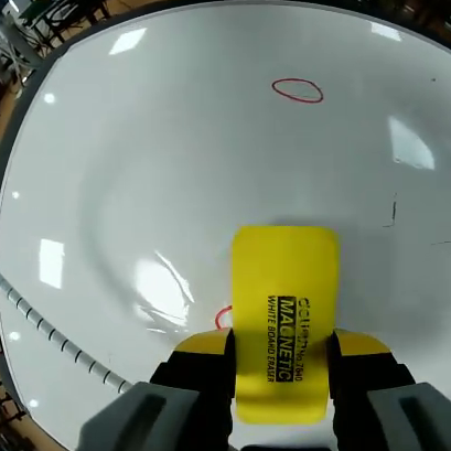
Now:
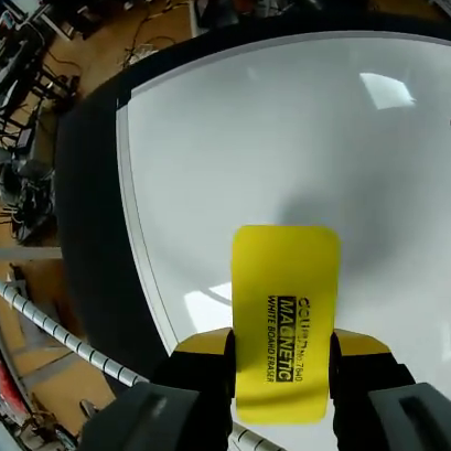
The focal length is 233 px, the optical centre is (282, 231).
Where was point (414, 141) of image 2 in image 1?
[181, 96]
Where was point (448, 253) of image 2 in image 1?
[144, 253]
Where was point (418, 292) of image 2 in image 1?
[93, 277]
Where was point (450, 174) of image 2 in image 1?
[210, 144]
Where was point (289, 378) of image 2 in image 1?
moved
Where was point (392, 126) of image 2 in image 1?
[168, 80]
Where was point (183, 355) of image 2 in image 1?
on the gripper
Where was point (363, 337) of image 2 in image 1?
on the gripper
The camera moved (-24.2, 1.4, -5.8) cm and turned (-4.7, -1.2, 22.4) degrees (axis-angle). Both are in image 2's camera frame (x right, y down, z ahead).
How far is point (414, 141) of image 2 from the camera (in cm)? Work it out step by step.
In image 1: (181, 96)
Lens distortion: too large to triangulate
Depth ≈ 19.5 cm
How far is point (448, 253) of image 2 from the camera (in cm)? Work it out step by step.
In image 1: (144, 253)
Lens distortion: too large to triangulate
Depth ≈ 19.0 cm
